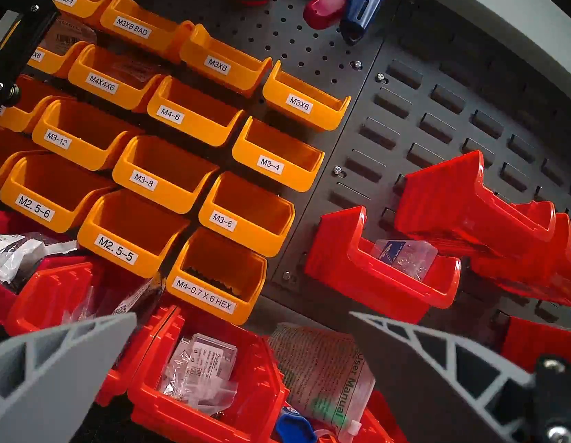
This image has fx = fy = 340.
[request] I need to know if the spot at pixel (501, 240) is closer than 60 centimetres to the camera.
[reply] Yep
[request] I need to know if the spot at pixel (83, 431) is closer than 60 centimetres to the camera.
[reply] Yep
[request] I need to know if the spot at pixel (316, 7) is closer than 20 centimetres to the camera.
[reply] Nope
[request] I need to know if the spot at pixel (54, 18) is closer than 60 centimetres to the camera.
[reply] Yep
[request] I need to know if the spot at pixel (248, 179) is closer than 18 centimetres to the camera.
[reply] Nope
